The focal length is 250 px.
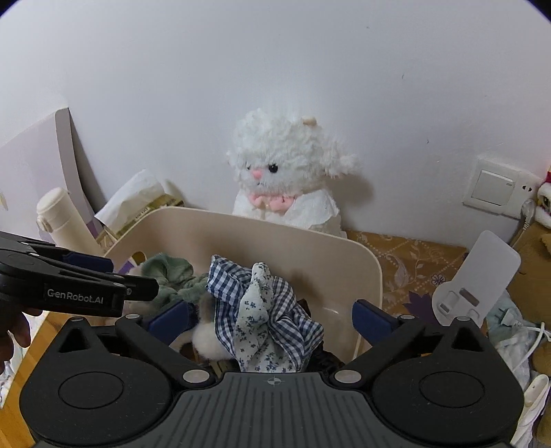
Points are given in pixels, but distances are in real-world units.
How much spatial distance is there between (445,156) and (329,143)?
0.187 m

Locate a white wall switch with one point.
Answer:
(494, 188)

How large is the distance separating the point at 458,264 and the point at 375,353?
1.344 feet

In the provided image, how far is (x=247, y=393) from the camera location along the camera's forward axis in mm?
52

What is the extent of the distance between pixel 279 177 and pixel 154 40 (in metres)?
0.306

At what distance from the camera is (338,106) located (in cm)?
30.4

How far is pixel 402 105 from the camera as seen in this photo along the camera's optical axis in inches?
10.83

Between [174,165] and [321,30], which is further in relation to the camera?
[174,165]

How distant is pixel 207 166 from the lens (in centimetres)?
43.0

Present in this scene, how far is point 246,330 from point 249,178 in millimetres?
180

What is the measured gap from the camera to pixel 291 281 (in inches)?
12.60

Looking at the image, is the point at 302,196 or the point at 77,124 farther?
the point at 77,124

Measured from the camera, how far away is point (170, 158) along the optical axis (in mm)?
434

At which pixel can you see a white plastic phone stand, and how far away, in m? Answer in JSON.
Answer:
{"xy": [478, 279], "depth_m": 0.236}

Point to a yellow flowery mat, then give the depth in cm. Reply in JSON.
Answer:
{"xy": [406, 265], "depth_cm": 37.2}

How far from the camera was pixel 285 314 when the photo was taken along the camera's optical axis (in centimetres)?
21.7

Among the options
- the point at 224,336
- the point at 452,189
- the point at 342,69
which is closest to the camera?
the point at 224,336

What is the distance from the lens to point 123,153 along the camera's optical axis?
0.449m

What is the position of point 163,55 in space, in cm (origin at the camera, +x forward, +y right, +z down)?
(29.2, -16.9, -28.9)

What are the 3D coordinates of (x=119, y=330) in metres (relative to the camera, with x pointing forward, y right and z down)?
(0.075, -0.053, 0.030)
